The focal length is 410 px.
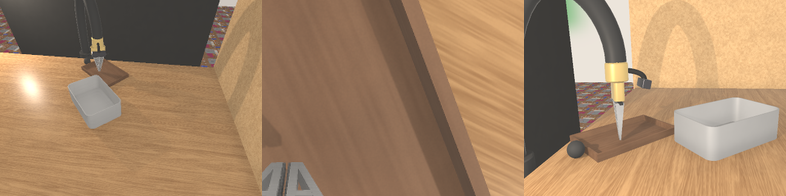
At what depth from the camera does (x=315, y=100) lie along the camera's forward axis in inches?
5.79

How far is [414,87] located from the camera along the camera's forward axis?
0.155 m

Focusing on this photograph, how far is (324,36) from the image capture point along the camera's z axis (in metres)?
0.141

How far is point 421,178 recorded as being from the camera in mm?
168

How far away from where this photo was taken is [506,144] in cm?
17.6

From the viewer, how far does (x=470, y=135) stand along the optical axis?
0.561 ft

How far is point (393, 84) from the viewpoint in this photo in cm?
15.3

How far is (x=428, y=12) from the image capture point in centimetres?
15.1
